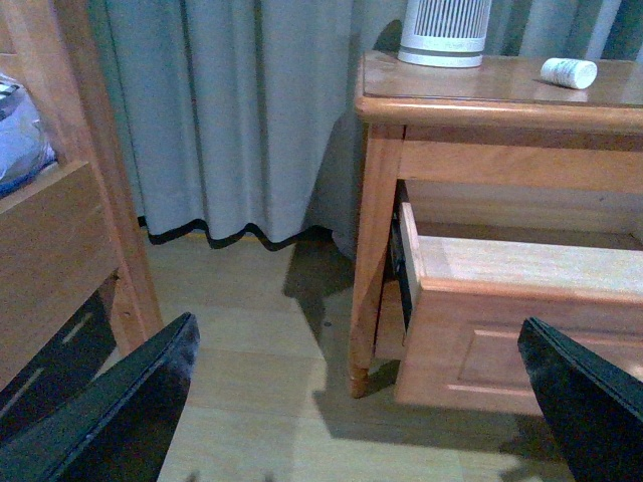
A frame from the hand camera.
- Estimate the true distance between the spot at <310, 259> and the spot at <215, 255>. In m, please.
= 0.245
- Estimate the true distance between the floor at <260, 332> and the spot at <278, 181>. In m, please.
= 0.340
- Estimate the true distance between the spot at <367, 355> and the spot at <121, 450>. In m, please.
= 0.547
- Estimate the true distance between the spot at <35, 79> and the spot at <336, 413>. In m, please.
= 0.591
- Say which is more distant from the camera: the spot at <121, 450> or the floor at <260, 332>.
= floor at <260, 332>
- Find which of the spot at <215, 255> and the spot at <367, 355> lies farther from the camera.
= spot at <215, 255>
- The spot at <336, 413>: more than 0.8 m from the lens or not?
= no
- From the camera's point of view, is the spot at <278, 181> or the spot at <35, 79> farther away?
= spot at <278, 181>
